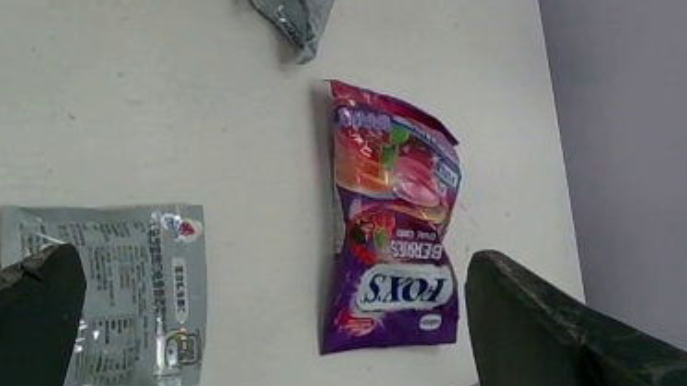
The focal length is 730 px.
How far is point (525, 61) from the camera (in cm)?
73.5
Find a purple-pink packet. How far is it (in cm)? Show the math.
Pixel: (397, 174)
Edges: (389, 346), (398, 101)
Apparent span = √((398 - 389)² + (346 - 101)²) = 245 px
Physical span ≈ 16.6 cm
Depth = focal length · physical span / apparent span = 730 · 16.6 / 245 = 49.5 cm
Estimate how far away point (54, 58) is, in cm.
33.7
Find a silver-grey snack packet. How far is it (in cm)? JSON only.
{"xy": [144, 314], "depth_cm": 34.5}
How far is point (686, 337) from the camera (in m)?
0.76
